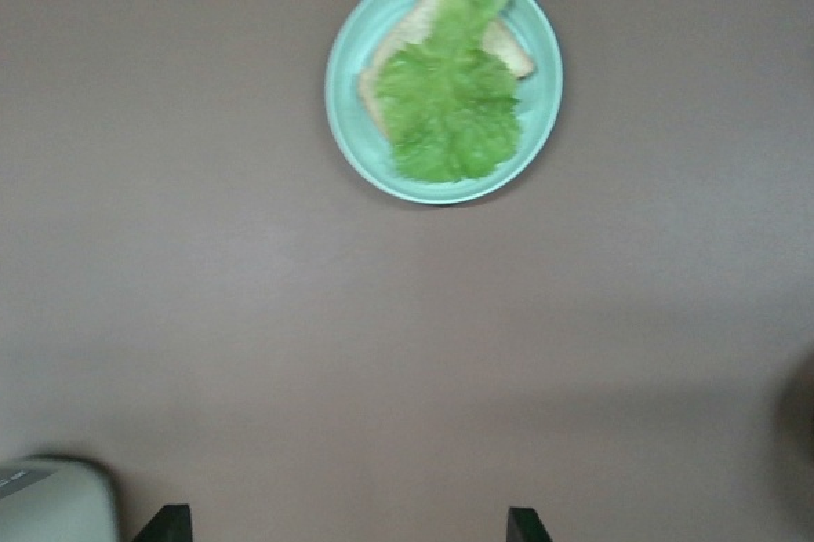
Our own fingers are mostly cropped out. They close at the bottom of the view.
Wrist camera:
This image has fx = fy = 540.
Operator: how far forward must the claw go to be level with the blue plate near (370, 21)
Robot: 13 in
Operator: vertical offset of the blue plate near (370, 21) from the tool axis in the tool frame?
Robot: 12 in up
